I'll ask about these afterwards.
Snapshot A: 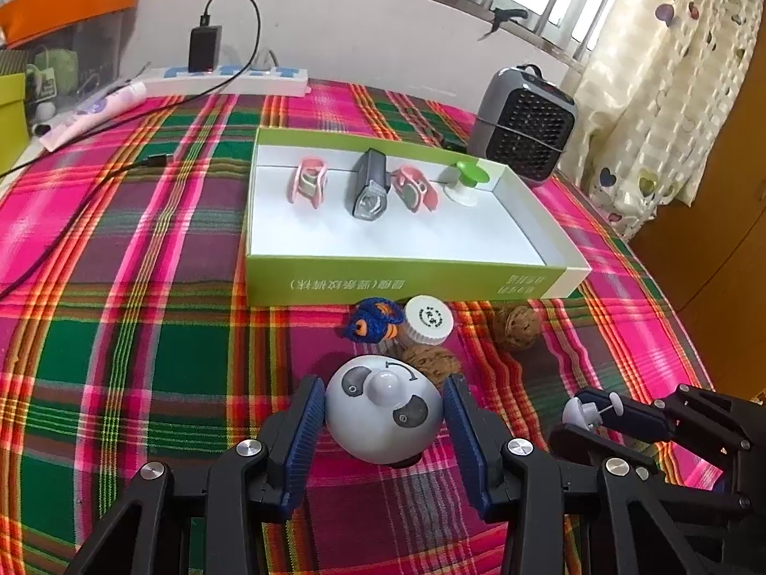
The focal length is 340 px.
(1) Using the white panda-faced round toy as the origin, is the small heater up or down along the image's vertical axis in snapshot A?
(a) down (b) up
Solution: b
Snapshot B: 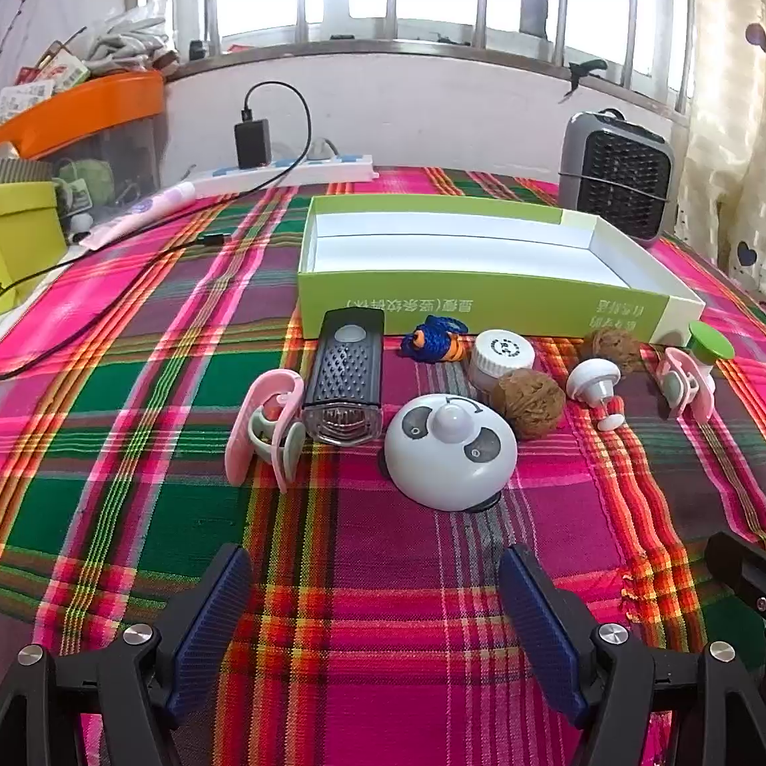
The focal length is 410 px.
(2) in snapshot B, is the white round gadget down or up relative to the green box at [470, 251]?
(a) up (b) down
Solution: b
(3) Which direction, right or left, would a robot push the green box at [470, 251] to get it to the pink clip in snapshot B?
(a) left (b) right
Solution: a
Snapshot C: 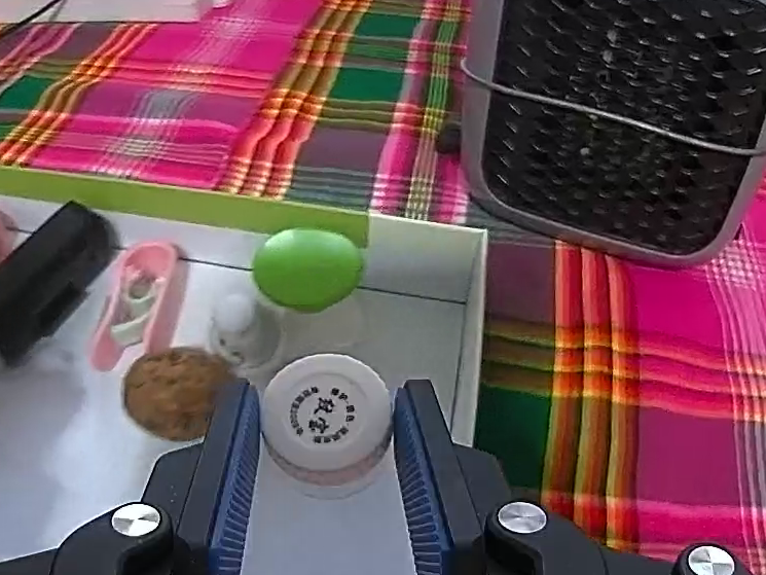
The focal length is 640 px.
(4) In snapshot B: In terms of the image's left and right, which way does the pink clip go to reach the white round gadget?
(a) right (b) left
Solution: a
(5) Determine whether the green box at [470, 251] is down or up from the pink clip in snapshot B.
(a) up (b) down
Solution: a
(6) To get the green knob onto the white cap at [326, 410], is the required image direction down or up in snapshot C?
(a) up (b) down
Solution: b
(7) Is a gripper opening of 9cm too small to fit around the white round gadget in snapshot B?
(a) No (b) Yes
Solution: a
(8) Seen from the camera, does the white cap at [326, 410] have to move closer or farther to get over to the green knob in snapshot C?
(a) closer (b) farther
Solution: b
